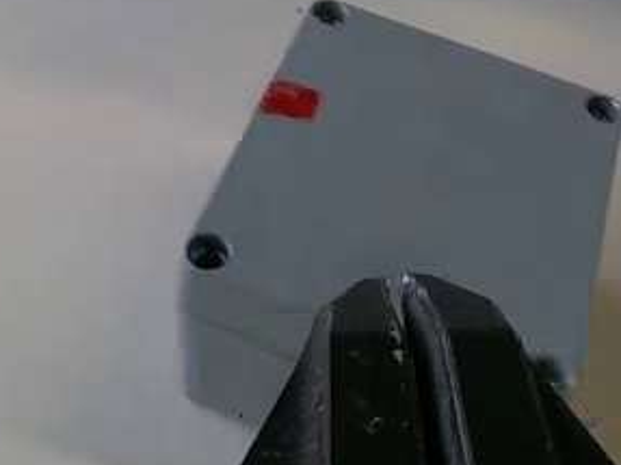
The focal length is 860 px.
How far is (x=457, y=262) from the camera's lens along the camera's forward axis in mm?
152

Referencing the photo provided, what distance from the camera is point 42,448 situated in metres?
0.18

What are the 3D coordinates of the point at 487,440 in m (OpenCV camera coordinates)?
(0.014, 0.016, 0.065)

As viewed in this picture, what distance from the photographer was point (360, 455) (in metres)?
0.06

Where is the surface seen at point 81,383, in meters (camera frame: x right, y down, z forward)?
(-0.051, 0.034, 0.190)

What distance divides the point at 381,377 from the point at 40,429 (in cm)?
13.3

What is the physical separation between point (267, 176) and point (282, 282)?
2.3 cm

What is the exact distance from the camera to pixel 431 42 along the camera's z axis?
7.26 inches

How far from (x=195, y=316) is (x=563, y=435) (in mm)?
98

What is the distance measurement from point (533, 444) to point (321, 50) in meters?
0.13

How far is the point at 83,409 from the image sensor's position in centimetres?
18.7

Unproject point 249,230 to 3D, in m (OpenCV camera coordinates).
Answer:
(-0.011, 0.000, 0.153)

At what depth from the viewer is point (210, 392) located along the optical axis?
18.2cm

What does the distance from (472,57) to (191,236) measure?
75 mm

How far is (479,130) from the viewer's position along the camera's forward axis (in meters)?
0.17

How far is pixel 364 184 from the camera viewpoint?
16.0cm

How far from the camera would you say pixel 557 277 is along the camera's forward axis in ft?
0.50
